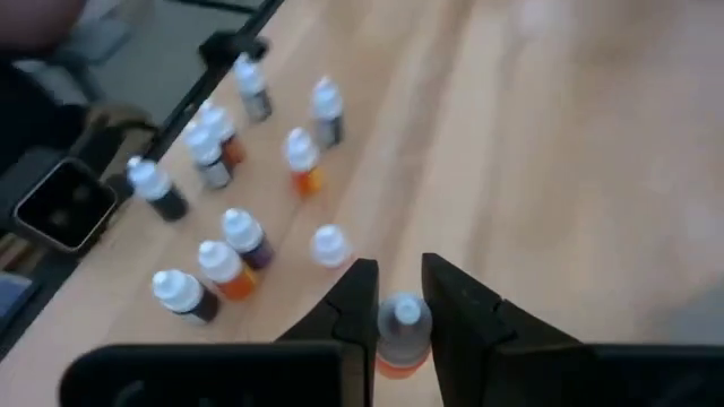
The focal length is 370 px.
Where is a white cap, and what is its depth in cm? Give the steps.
Position in the image: (330, 247)
Opposite edges: (319, 229), (338, 265)
Span in the image = √((338 − 319)² + (265 − 229)²) = 41 px
Actual span ≈ 2.1 cm
Distance = focal length × actual span ÷ span in the image = 370 × 2.1 ÷ 41 = 19.0 cm
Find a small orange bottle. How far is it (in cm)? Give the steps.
Position in the image: (300, 148)
Opposite edges: (288, 165), (318, 157)
Span in the image = √((318 − 288)² + (165 − 157)²) = 31 px
Actual span ≈ 1.8 cm
Distance = focal length × actual span ÷ span in the image = 370 × 1.8 ÷ 31 = 21.5 cm
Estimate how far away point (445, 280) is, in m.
0.085
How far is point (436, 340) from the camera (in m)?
0.087
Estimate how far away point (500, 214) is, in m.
0.228
